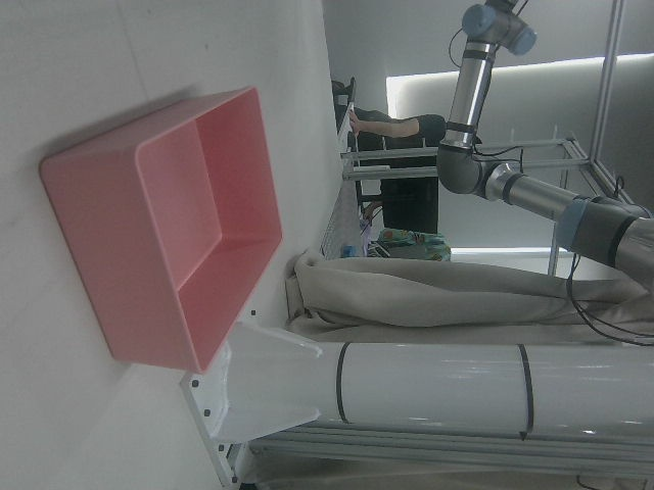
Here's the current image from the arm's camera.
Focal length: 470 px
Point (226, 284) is 6 cm above the work surface.
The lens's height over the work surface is 33 cm.
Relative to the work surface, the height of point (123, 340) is 2 cm.
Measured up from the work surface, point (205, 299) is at 5 cm.
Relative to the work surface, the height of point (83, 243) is 2 cm.
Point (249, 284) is 9 cm above the work surface.
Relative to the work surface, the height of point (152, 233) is 9 cm.
